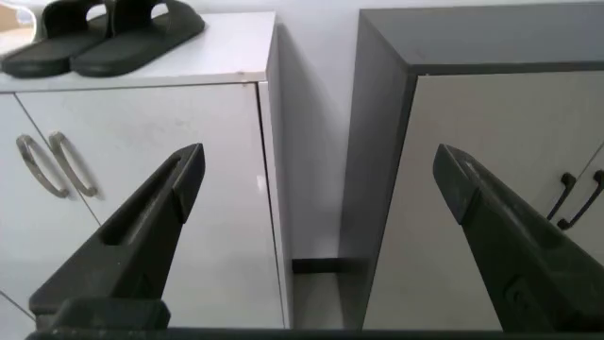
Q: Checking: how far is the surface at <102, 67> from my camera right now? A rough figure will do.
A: 36 cm
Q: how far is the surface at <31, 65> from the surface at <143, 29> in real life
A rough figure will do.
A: 15 cm
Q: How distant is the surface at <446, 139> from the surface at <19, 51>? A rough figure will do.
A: 58 cm
